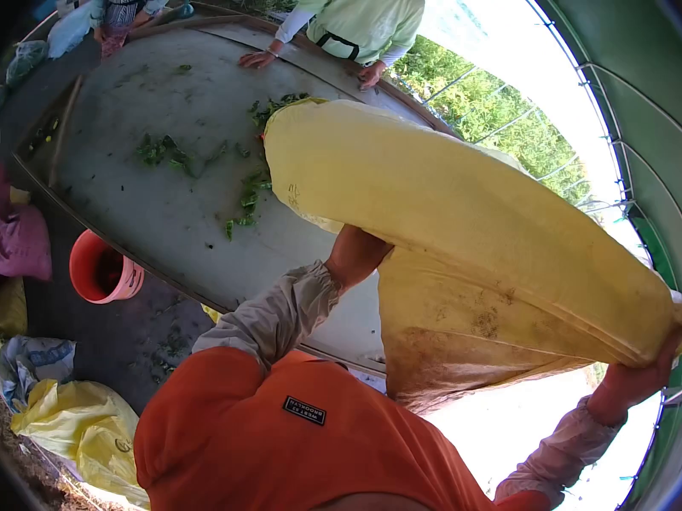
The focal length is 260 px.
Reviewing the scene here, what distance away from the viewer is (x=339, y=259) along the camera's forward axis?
1.406 feet

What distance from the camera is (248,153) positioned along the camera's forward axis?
707mm

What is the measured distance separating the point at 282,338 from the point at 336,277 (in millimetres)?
131

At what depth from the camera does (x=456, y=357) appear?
31.1cm

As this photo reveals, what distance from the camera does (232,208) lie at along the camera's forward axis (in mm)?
659

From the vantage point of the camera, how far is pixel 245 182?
68.9cm

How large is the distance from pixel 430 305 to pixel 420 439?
0.175m

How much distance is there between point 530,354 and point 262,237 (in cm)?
64.8

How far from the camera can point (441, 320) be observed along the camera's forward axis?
313 mm

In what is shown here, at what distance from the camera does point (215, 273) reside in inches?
23.73

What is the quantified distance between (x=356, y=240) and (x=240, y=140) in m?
0.543

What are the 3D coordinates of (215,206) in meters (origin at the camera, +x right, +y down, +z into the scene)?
(-0.340, -0.131, 0.639)

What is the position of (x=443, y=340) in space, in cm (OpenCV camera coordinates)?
(13.5, 11.3, 31.6)

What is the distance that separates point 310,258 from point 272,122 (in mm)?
408

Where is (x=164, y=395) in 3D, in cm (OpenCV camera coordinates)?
(-16.3, 12.8, 17.4)

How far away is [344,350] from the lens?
0.709 m

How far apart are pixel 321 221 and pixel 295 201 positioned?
10.0 centimetres

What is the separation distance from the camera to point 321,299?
1.340ft
